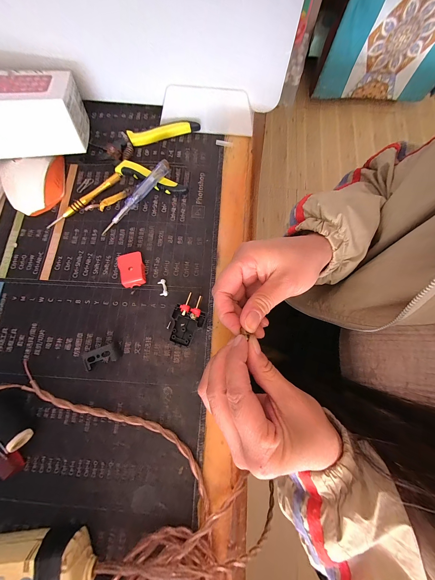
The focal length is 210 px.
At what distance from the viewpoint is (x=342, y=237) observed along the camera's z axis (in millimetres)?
218

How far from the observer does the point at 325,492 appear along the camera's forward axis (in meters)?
0.169

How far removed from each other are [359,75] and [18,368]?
1801 millimetres

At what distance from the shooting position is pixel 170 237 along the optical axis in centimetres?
27.7

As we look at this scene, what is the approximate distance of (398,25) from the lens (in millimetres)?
966

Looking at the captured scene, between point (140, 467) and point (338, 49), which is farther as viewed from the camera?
point (338, 49)

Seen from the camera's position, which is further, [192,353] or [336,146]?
[336,146]

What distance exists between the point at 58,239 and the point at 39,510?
0.294 meters

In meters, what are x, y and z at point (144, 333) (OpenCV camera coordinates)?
(-0.085, 0.050, 0.248)

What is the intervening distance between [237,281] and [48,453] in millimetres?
265

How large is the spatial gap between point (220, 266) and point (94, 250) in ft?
0.537

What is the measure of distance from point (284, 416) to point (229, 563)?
16.1 cm

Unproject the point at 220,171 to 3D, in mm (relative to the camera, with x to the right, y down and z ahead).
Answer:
(4, -168, 302)

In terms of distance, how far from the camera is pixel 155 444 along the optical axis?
223mm

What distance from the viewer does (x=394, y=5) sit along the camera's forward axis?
2.931 feet

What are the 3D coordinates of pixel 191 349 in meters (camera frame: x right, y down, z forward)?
(-0.030, 0.068, 0.244)

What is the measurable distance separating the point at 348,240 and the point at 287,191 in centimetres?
108.3

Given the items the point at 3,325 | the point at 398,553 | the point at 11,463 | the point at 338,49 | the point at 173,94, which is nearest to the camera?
the point at 398,553

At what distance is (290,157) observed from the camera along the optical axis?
3.829 feet

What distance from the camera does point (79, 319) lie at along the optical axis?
25.4 cm

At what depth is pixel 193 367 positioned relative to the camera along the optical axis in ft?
0.786

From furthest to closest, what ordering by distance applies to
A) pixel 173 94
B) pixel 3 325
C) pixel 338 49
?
pixel 338 49 → pixel 173 94 → pixel 3 325

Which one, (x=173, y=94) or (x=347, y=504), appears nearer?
(x=347, y=504)
